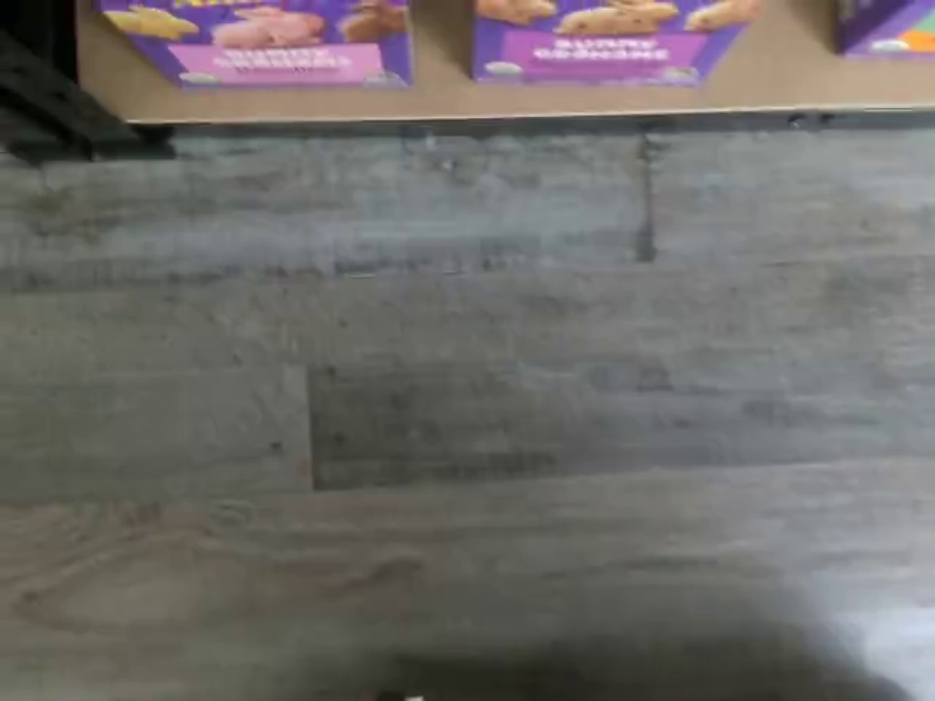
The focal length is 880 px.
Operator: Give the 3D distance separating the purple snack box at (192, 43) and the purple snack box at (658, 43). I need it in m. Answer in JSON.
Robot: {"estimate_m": 0.237}
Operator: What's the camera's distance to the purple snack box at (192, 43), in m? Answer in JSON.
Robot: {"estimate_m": 0.438}
